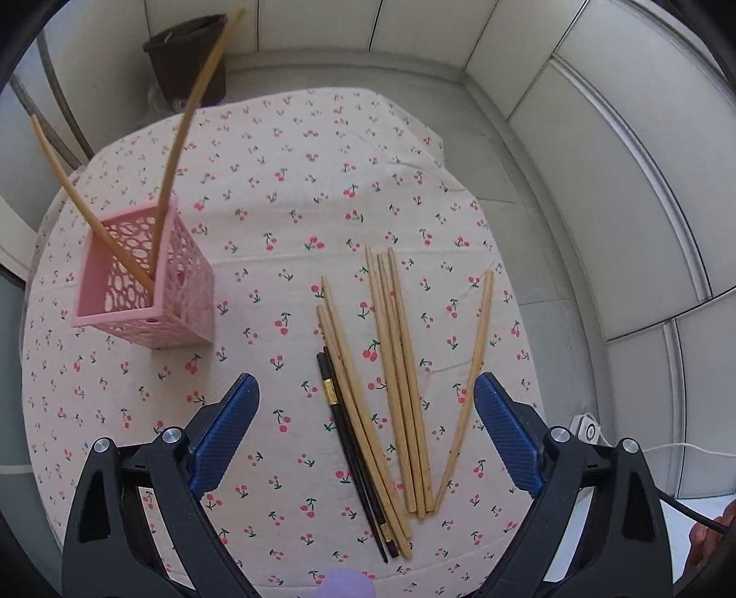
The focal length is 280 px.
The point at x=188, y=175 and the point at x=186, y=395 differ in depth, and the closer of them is the point at x=186, y=395.
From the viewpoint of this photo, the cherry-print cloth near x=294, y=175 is 267 millimeters away.
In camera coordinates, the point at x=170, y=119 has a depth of 271 millimeters.
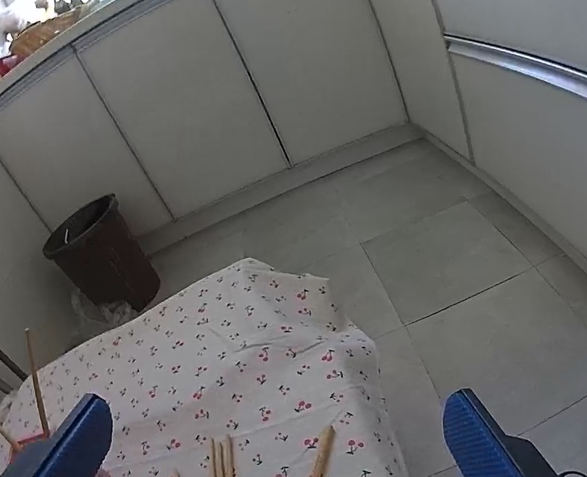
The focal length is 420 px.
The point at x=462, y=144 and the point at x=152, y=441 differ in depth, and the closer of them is the point at x=152, y=441.
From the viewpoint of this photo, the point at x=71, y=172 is 1168 millimeters away.
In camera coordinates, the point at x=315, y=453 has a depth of 348 millimeters.
